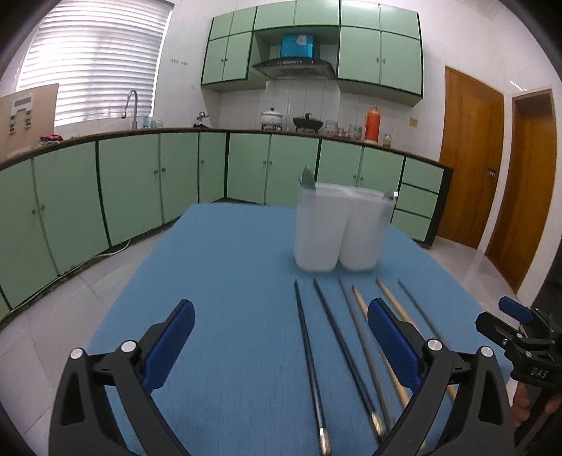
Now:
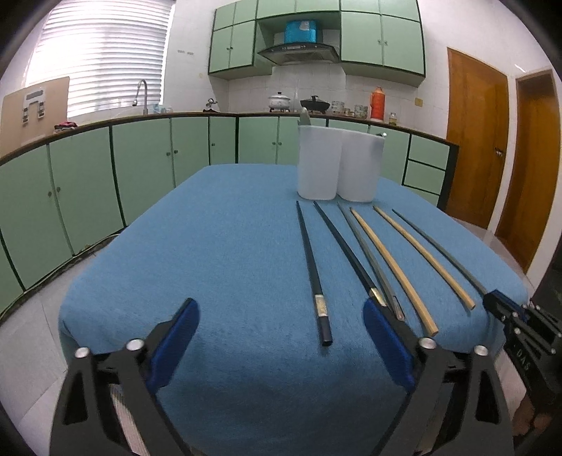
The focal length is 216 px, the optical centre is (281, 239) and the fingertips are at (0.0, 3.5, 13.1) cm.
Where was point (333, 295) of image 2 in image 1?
[334, 422]
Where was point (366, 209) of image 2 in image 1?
[369, 286]
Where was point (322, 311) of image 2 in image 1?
[327, 449]
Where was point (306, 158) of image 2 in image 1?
[307, 226]
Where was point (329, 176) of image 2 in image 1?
[331, 247]
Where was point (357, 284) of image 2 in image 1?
[358, 404]
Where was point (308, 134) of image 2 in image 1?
[311, 200]
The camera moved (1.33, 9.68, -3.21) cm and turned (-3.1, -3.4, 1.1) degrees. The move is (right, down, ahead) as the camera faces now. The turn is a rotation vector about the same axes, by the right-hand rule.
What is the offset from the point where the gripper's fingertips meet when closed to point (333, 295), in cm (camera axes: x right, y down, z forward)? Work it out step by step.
Match in image 1: (334, 422)
Lens distortion: too large to triangulate
Estimated depth ≈ 15.9 cm
Right of the camera ≈ 4.0 cm
Down from the camera ≈ 4.3 cm
From the fingertips = (right, down, depth) - fingertips = (4.0, 4.3, 15.9) - (0.0, 3.5, 13.1) = (4.0, 0.8, 2.8) cm
If I closed now, would that point be between the fingertips? no
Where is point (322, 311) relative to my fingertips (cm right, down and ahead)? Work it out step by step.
Match in image 1: (327, 449)
Lens distortion: too large to triangulate
Estimated depth ≈ 13.7 cm
Right of the camera ≈ 2.8 cm
Down from the camera ≈ 4.8 cm
From the fingertips = (right, down, depth) - fingertips = (2.8, 4.8, 13.7) - (0.0, 3.5, 13.1) = (2.8, 1.3, 0.6) cm
If I closed now, would that point be between the fingertips? maybe
